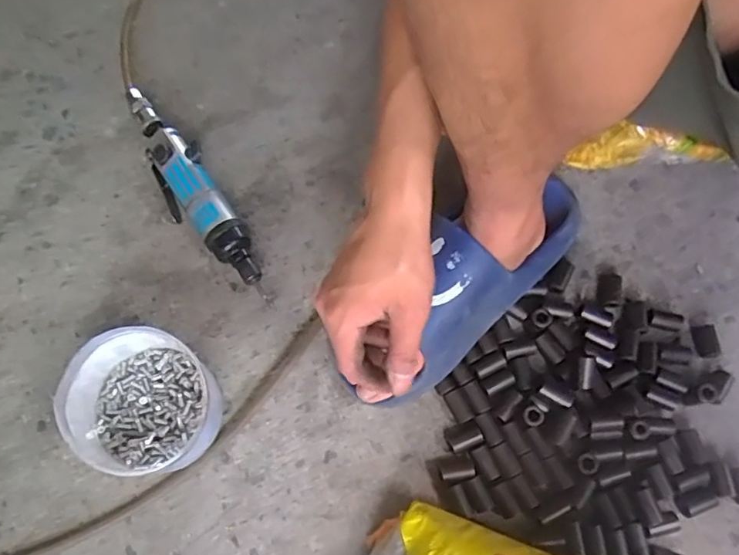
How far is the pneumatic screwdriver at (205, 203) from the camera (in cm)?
54.7
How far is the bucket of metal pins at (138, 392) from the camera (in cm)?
47.6
